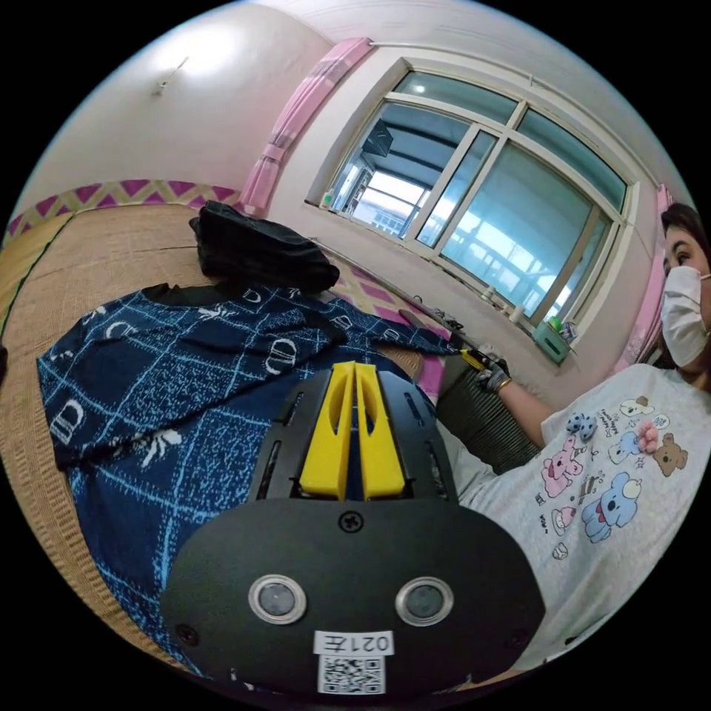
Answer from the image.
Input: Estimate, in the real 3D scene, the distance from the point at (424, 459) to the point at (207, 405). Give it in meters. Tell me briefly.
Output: ~0.249 m
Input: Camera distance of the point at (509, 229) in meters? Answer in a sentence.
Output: The depth is 0.974 m.
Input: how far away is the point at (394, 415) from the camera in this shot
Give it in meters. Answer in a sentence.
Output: It's 0.087 m away.
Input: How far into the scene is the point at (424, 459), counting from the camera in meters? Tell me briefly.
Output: Around 0.069 m.
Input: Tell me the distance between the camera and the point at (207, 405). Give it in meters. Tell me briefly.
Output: Approximately 0.209 m.
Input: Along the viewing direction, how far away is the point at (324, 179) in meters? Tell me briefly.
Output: 1.290 m from the camera.
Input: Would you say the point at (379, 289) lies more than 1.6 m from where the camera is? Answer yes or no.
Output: No
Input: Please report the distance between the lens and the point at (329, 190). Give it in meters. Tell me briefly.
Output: Approximately 1.354 m.
